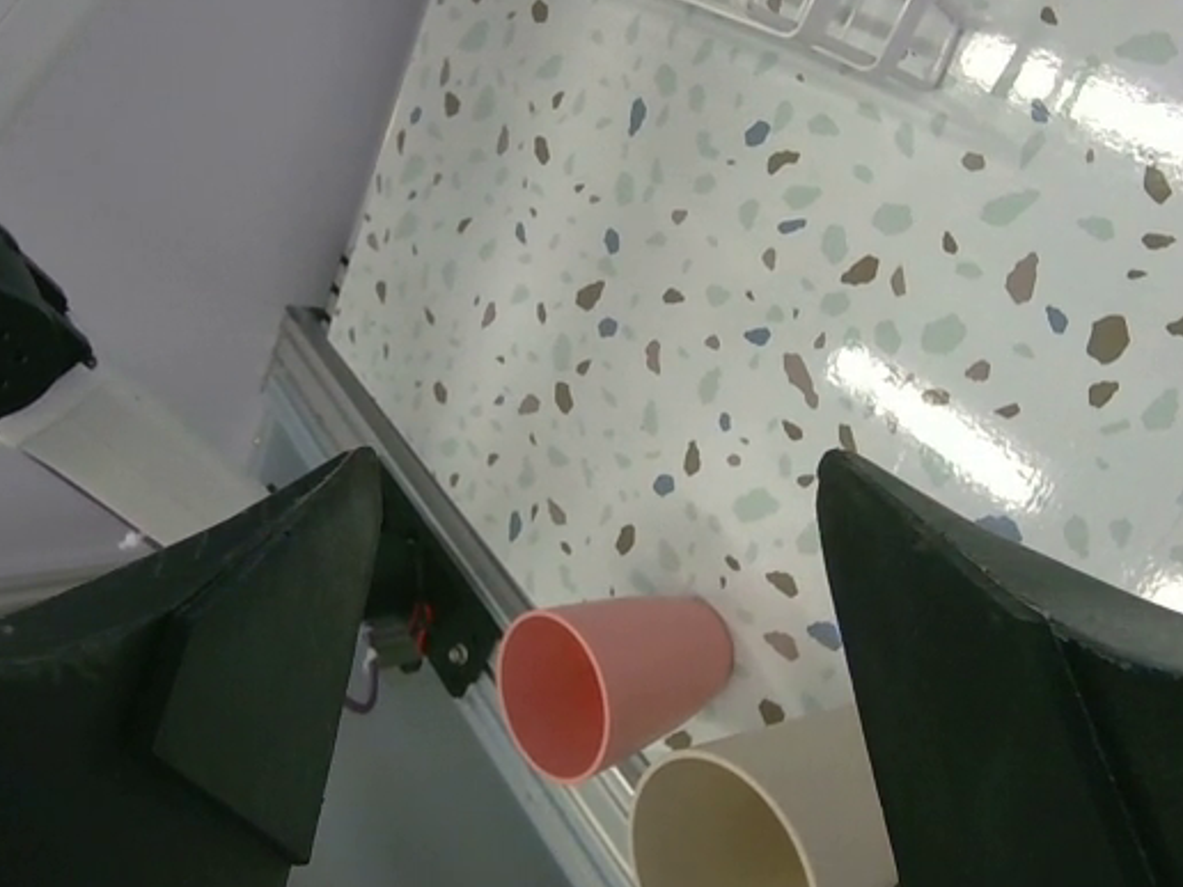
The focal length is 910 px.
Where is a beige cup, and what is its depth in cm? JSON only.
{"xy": [711, 846], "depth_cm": 35.7}
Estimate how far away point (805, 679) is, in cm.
43.9
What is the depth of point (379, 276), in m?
0.727
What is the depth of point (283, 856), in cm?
10.5
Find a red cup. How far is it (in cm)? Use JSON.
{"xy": [569, 674], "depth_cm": 45.8}
